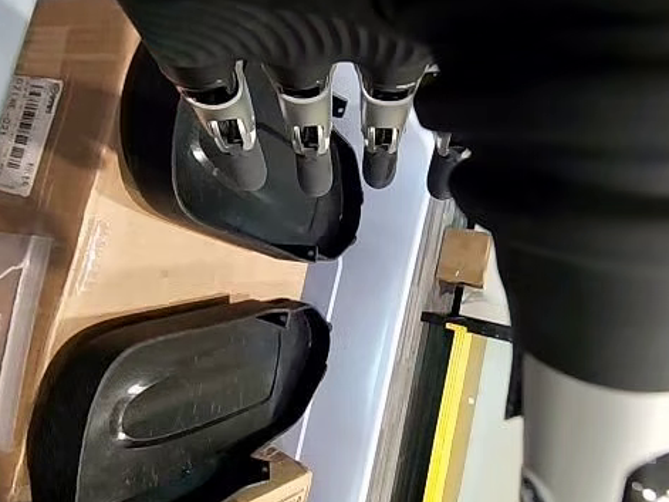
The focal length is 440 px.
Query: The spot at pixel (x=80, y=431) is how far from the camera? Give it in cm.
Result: 20.2 centimeters
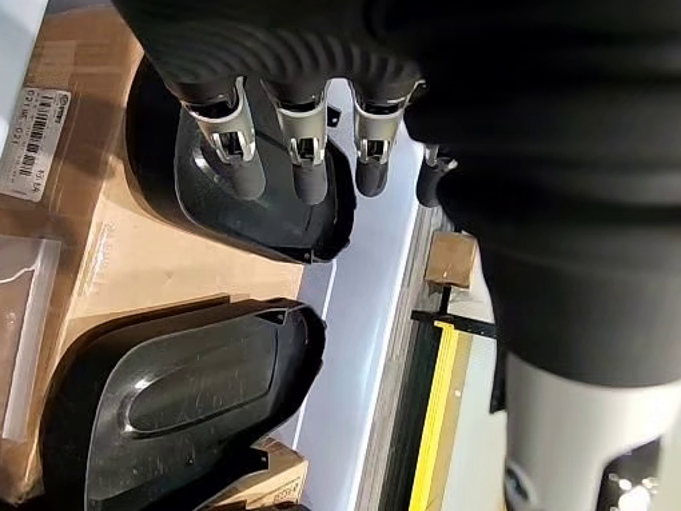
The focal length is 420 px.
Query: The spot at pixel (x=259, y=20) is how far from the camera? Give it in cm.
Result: 7.3 centimeters
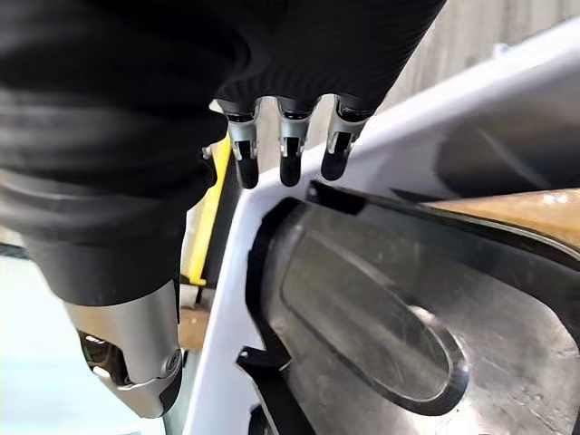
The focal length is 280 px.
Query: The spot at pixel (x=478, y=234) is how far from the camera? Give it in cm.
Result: 12.6 centimeters
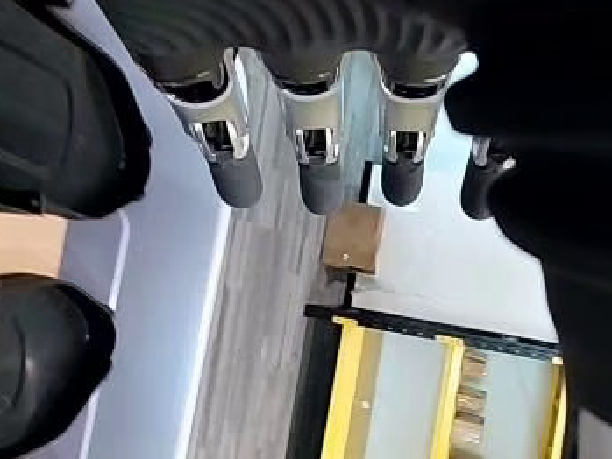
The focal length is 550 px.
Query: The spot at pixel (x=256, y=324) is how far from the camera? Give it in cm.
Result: 128.5 centimeters
